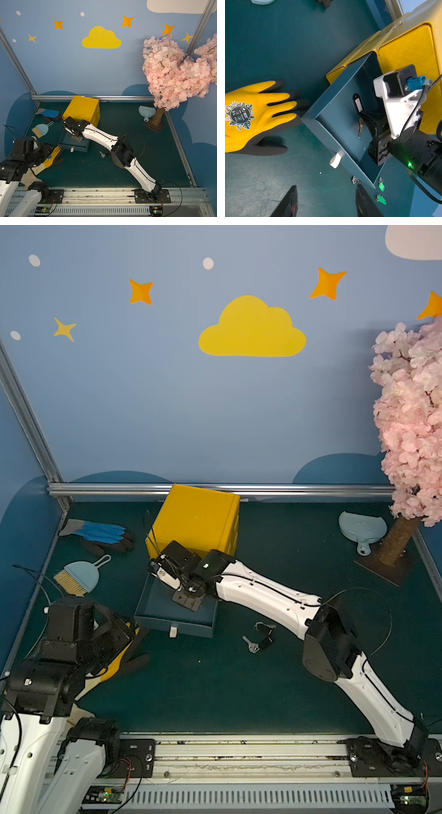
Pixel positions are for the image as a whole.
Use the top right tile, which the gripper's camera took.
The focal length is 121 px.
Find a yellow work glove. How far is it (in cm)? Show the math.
Position in the image: (240, 116)
Endpoints: (230, 92), (233, 152)
Size in the image = √((233 - 230)² + (152 - 92)²) = 60 px
Physical size ≈ 8.9 cm
Depth = focal length · physical size / size in the image = 121 · 8.9 / 60 = 17.9 cm
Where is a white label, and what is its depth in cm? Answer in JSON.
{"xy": [358, 103], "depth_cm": 26.2}
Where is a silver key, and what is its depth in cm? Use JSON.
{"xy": [361, 127], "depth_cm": 27.4}
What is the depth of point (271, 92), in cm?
24.1
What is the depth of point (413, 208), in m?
0.648
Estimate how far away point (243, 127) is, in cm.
19.2
